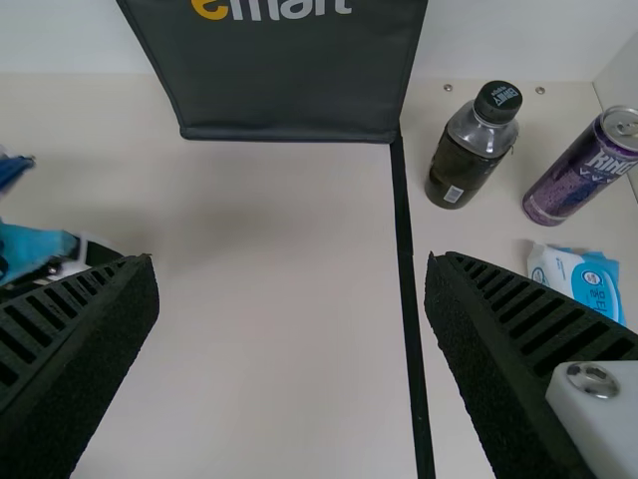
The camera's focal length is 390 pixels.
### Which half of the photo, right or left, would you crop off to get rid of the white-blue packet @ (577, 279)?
Right

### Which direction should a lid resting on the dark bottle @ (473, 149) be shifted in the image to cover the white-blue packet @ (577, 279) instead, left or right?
Right

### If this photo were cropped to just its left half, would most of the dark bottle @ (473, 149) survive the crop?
No

